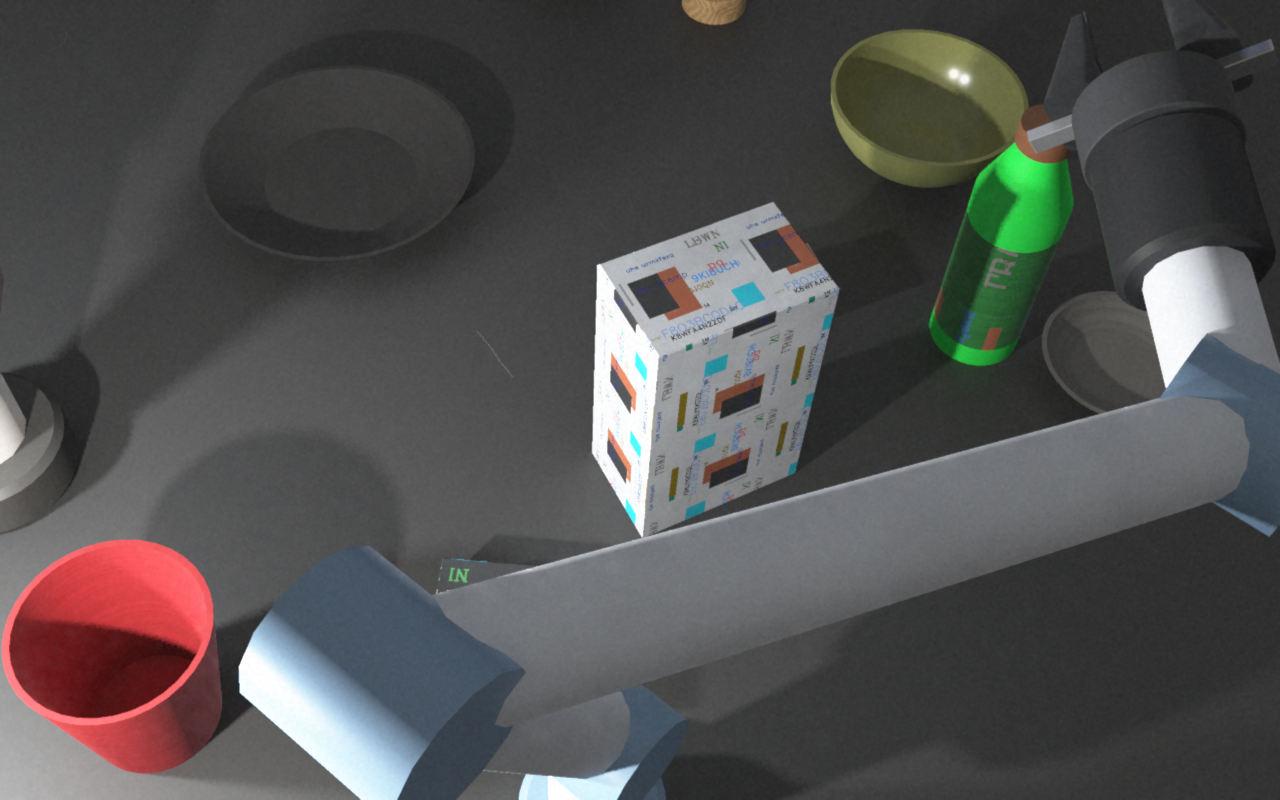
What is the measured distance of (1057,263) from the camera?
2.982 ft

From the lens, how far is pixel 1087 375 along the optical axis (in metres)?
0.85

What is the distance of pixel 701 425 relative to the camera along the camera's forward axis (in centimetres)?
71.4

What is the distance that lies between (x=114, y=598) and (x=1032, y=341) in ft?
1.77

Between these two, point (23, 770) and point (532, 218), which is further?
point (532, 218)

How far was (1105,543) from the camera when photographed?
0.79 m

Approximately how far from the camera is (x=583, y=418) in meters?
0.82

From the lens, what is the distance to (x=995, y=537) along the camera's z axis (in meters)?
0.45

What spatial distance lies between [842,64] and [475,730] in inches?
26.21

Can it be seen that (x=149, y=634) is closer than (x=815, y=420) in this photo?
Yes

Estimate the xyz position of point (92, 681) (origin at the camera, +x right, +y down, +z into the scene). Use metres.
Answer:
(-0.268, 0.138, 0.701)

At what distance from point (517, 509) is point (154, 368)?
0.23 meters

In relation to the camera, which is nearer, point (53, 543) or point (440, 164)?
point (53, 543)

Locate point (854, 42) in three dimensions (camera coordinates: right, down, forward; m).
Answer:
(0.154, -0.256, 1.024)

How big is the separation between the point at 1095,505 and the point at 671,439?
0.28 metres

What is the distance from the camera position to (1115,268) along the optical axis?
56.0 centimetres

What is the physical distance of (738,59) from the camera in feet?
3.31
